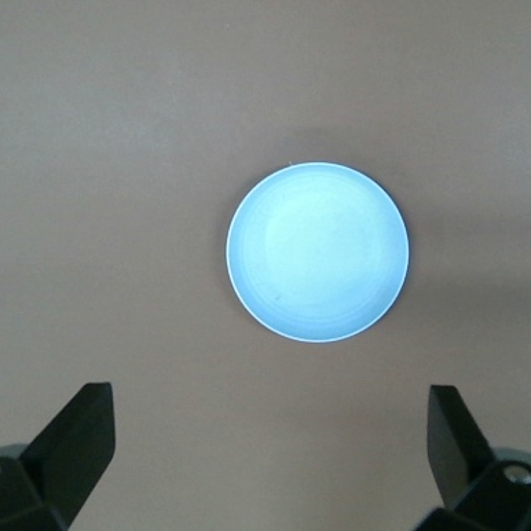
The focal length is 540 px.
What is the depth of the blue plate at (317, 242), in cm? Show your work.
Actual size ~ 19.9 cm
Edge pixels: (254, 316), (381, 188)
Size in the image = sqrt((381 - 254)**2 + (316 - 188)**2) = 180 px
Distance from the camera = focal length * actual size / size in the image = 540 * 19.9 / 180 = 59.7 cm
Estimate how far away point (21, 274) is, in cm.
61.6
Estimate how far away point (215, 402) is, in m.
0.628
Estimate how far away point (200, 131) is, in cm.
59.7
